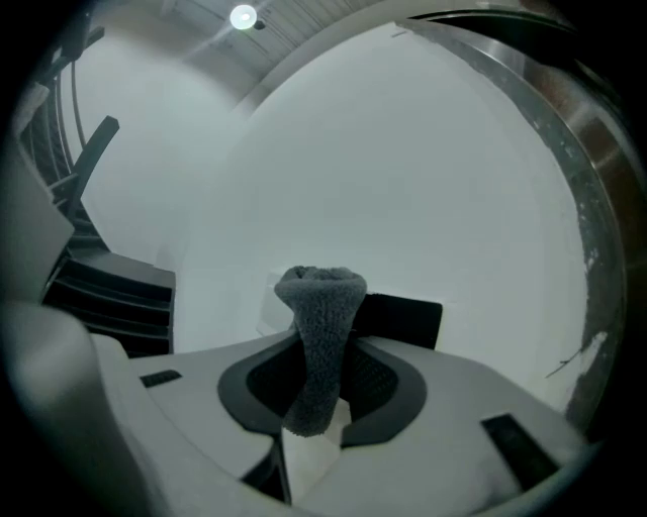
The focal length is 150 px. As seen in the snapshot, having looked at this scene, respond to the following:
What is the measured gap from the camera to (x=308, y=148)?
199 mm

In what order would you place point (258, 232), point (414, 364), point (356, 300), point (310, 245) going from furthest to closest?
point (258, 232), point (310, 245), point (356, 300), point (414, 364)

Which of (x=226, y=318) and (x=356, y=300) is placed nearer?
(x=356, y=300)

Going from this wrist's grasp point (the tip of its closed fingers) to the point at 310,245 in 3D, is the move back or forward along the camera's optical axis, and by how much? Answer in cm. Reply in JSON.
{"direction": "forward", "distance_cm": 4.0}

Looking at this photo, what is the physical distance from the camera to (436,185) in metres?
0.091

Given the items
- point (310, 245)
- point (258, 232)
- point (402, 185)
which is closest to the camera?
point (402, 185)

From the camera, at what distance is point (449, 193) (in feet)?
0.279

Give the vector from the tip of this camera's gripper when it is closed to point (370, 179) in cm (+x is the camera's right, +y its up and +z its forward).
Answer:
(4.8, 11.8, 1.8)

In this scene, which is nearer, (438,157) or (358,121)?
(438,157)

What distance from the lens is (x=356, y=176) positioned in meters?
0.135

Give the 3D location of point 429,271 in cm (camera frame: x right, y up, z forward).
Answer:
(6.7, -1.2, 8.6)

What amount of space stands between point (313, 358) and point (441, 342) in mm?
77

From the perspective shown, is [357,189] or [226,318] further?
[226,318]

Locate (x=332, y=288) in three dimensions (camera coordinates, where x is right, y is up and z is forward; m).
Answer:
(0.004, -0.019, 0.076)

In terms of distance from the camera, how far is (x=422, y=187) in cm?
9.7

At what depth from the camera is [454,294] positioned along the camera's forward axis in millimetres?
74

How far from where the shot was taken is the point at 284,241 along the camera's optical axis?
6.79 inches

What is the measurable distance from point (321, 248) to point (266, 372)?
10.3 cm

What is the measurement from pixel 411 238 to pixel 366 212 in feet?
0.138

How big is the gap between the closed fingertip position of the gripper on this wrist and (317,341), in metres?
0.031

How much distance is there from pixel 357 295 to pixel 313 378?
5.8 cm

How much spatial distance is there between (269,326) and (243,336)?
77mm

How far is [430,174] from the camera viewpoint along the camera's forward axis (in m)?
0.094

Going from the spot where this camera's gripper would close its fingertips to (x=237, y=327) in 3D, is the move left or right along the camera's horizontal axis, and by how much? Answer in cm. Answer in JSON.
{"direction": "left", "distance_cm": 13.0}

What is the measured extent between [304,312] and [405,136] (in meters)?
0.168

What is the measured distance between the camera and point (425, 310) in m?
0.079

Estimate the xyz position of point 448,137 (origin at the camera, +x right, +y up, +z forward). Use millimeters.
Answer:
(104, 96, 88)
